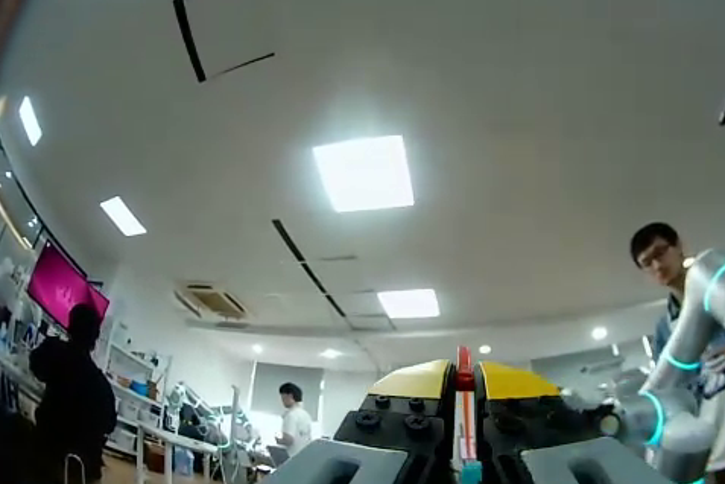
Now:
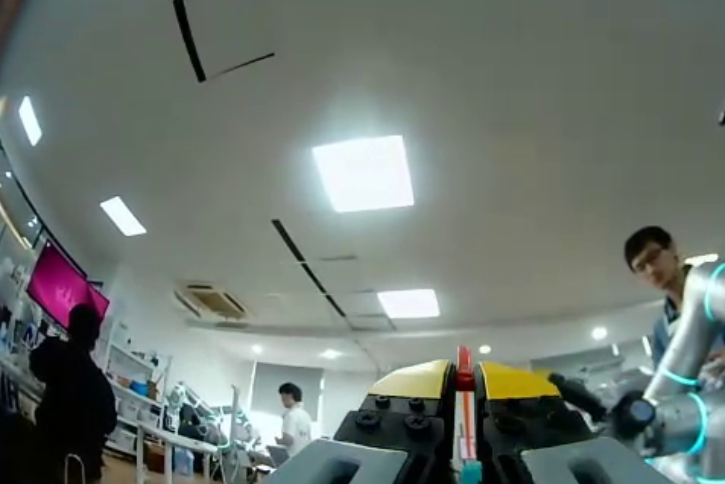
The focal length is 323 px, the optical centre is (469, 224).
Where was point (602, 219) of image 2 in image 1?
[602, 219]
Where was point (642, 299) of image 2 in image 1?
[642, 299]
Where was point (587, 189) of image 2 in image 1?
[587, 189]
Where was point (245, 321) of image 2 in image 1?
[245, 321]
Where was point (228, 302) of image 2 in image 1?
[228, 302]
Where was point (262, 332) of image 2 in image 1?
[262, 332]
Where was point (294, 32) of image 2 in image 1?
[293, 32]
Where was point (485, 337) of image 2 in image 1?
[485, 337]
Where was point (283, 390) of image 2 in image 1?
[283, 390]
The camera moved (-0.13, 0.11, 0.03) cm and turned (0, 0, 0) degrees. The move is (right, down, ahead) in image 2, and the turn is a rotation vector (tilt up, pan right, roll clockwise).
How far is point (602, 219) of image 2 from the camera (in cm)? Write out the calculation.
In image 1: (602, 219)
Lens distortion: too large to triangulate
Depth ≈ 252.8 cm
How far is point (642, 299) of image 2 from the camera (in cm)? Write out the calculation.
In image 1: (642, 299)
Lens distortion: too large to triangulate
Depth ≈ 394.8 cm
